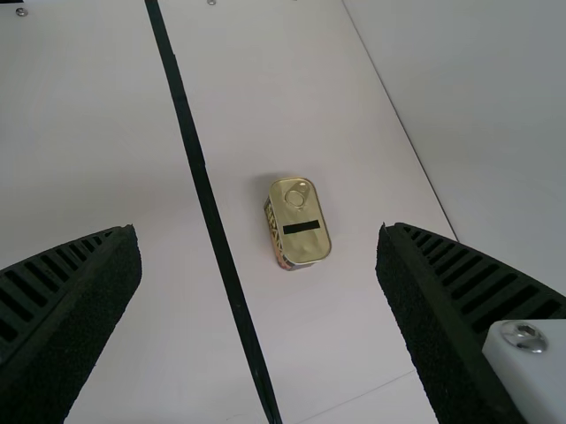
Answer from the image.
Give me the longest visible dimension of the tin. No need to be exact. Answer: approximately 10 centimetres
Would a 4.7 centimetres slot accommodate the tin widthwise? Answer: no
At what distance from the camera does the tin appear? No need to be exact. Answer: approximately 39 centimetres
